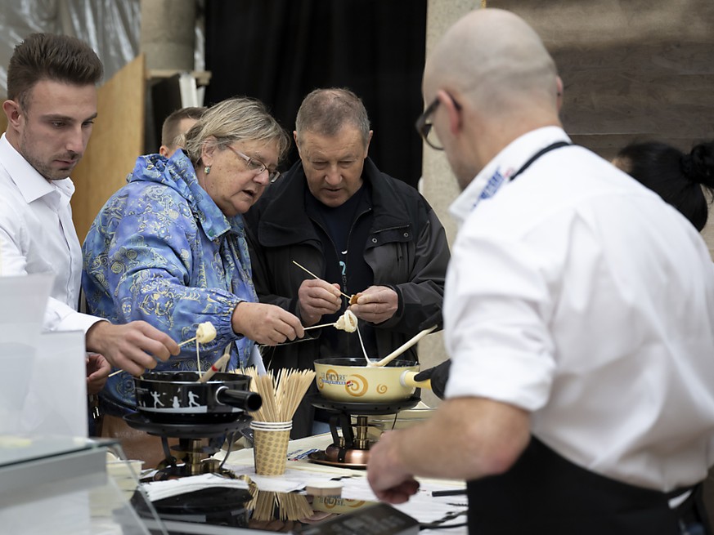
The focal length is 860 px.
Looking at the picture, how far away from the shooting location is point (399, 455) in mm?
1228

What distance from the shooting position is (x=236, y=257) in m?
2.71

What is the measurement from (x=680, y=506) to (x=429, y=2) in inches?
139

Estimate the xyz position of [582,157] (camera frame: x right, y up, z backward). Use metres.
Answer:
(0.33, 0.16, -1.27)

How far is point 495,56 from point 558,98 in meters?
0.16

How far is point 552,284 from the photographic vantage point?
1.12 meters

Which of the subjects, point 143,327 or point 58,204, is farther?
point 58,204

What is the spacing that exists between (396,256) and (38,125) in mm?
1280

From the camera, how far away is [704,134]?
3604 millimetres

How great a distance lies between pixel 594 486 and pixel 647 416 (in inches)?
4.9

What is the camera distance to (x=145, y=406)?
1.87 metres

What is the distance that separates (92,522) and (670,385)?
90 cm

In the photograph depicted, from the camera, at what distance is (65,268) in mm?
2549

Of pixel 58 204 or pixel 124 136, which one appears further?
pixel 124 136

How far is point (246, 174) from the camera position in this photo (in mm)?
2611

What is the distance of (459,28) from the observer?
1293 mm

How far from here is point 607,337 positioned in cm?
116

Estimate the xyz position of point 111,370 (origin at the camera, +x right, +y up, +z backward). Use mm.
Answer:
(-715, -300, -2502)

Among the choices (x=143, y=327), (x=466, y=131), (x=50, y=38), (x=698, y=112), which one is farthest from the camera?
(x=698, y=112)

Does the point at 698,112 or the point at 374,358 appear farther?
the point at 698,112

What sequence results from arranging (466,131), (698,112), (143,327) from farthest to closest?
(698,112) > (143,327) > (466,131)

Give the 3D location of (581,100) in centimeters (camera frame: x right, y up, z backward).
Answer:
(99, 74, -380)

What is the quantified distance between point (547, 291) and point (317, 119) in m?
1.97
